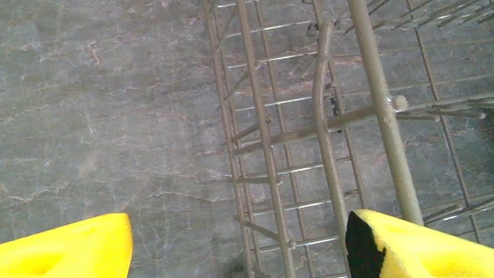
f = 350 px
How far should the hand move laterally to line up with the dish rack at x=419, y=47?
Right: 210 millimeters.
Along the line the hand is pointing, how far ahead of the fingertips does the dish rack lie?
318 millimeters.
